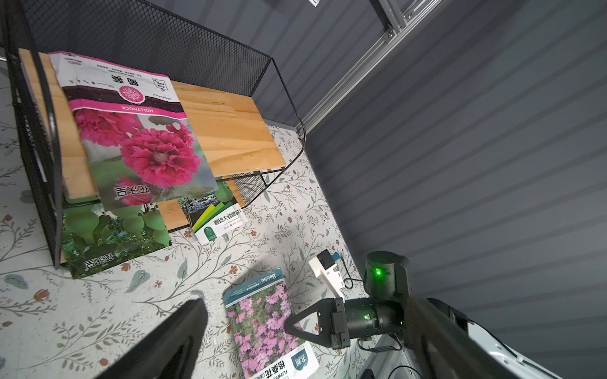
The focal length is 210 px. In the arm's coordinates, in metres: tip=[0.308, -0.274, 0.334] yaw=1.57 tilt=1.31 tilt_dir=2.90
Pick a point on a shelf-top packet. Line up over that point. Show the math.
Shelf-top packet: at (138, 131)
Going straight down, the gripper lands at: (138, 368)
Error right in the picture ≈ -0.120 m
Error up in the picture ≈ 0.177 m
Picture right, in the arm's axes = (cos(yaw), sin(yaw)) = (cos(1.57), sin(1.57)) = (0.001, 1.000)
Picture up, in the arm's axes = (-sin(yaw), cos(yaw)) = (-1.000, 0.001)
Move = error right × picture right + error up × picture up = -0.120 × (0.001, 1.000) + 0.177 × (-1.000, 0.001) = (-0.177, -0.120) m
Goal = tip + move = (0.308, -0.274) + (-0.177, -0.120) = (0.131, -0.394) m
Distance to move = √((-0.177)² + (-0.120)²) = 0.214 m
Lined up before moving (within 0.02 m)? 0.214 ≥ 0.02, so no
